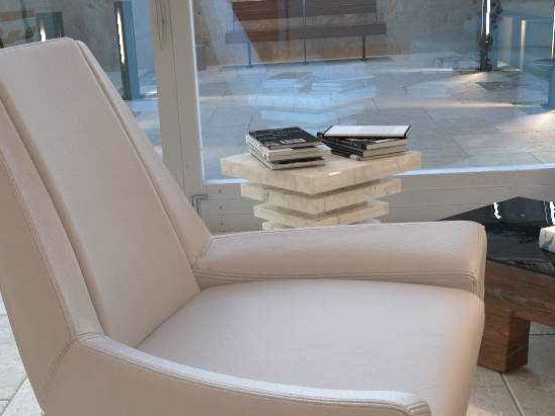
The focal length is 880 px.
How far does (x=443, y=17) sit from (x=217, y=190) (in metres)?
1.22

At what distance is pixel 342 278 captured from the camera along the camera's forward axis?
2.04m

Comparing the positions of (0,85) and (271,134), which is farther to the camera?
(271,134)

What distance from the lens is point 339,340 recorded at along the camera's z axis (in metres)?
1.68

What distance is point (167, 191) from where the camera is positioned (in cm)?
203

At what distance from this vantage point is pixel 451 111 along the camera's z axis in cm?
400

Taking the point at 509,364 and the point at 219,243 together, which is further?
the point at 509,364

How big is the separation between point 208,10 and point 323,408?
2.93 meters

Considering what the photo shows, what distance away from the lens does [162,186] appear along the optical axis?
6.62 ft

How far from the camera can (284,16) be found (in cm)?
391

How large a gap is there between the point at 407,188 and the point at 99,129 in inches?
92.4

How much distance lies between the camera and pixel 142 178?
1.95 m

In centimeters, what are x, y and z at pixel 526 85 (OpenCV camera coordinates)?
(107, -52, 397)

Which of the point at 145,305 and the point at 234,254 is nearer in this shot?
the point at 145,305

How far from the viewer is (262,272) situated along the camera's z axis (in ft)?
6.74

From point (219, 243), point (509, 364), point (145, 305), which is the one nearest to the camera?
point (145, 305)

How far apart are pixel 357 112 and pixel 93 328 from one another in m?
2.58

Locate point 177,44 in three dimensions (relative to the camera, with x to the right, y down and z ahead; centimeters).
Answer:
(-43, -70, 389)

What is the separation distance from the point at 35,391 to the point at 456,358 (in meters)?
0.78

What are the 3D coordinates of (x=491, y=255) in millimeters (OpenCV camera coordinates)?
(580, 132, 2438)

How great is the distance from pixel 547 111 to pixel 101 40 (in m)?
1.97

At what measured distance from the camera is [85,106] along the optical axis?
1866mm

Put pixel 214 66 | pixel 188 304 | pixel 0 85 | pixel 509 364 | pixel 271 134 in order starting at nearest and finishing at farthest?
pixel 0 85 < pixel 188 304 < pixel 509 364 < pixel 271 134 < pixel 214 66
